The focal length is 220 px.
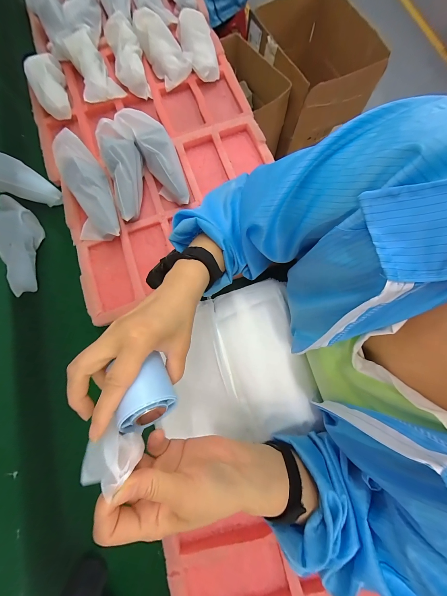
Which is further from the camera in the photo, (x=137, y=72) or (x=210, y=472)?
(x=137, y=72)

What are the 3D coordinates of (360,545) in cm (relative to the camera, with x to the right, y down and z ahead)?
(13.6, 24.7, 22.3)

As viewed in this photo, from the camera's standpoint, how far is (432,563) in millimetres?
172

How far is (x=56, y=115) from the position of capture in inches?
18.91

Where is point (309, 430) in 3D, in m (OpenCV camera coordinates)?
(0.129, 0.199, 0.335)

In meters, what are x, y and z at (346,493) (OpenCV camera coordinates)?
(0.135, 0.216, 0.246)

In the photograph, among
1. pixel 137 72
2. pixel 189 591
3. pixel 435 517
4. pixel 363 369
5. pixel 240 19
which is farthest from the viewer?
pixel 240 19

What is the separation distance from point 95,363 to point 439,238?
27.2cm

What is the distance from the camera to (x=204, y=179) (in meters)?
0.476

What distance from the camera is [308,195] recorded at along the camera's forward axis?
23.2cm

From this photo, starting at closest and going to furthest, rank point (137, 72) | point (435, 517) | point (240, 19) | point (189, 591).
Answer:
1. point (435, 517)
2. point (189, 591)
3. point (137, 72)
4. point (240, 19)

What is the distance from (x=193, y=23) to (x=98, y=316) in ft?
2.188

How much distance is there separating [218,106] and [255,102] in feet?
2.470

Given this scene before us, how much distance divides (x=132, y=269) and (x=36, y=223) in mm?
229

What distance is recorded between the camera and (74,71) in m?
0.523

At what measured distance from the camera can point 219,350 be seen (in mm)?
384

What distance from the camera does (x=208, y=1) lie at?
857 mm

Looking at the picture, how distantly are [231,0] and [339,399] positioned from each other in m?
1.450

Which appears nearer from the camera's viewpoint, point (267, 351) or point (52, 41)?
point (267, 351)

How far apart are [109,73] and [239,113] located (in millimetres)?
323

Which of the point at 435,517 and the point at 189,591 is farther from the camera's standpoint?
the point at 189,591

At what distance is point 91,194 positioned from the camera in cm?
40.7

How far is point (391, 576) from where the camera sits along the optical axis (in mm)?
230
